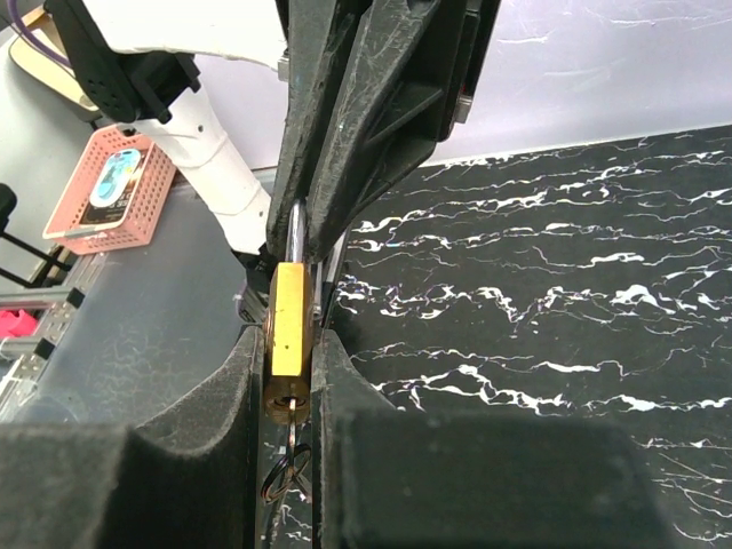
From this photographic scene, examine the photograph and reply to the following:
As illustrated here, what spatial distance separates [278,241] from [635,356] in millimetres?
481

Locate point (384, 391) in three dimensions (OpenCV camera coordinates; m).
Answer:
(0.020, 0.136, 0.577)

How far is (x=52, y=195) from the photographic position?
7.905ft

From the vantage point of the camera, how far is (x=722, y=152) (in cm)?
64.3

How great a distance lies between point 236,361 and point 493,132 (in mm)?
736

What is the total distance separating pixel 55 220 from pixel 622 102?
0.992 metres

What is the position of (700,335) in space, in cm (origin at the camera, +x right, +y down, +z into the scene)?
(32.7, 6.0, 51.5)

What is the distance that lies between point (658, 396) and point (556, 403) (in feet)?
0.292

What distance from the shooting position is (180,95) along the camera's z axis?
44.8cm

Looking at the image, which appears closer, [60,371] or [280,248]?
[280,248]

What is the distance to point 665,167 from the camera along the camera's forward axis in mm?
655

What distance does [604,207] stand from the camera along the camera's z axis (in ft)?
2.117

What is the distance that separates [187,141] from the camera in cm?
47.1

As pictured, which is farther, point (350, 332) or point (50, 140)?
point (50, 140)

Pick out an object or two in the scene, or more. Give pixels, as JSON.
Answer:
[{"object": "key", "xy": [291, 431]}]

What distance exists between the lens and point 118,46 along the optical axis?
1.226 ft

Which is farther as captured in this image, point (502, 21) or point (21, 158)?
point (21, 158)

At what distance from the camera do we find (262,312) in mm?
699
